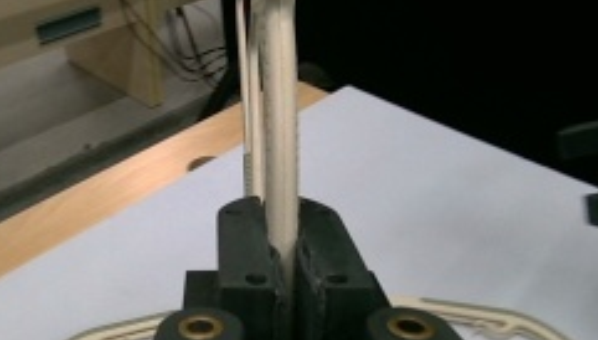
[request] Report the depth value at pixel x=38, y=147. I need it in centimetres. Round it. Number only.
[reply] 164
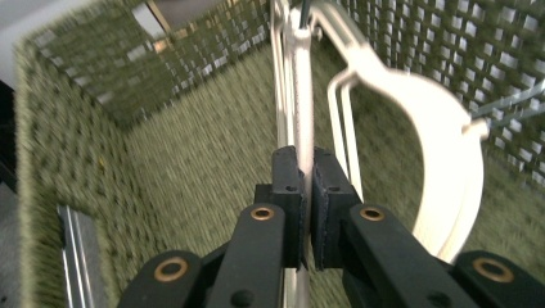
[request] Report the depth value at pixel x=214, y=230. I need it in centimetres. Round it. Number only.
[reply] 23
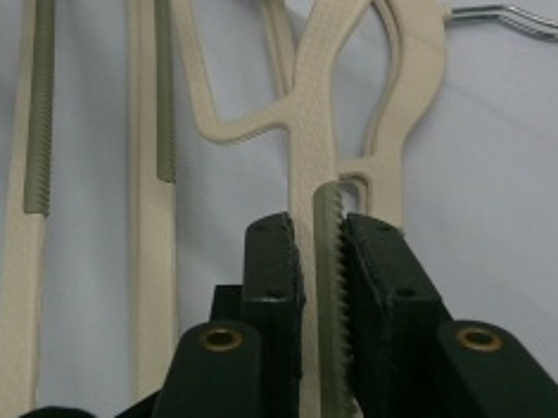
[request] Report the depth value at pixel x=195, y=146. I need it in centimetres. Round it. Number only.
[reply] 19
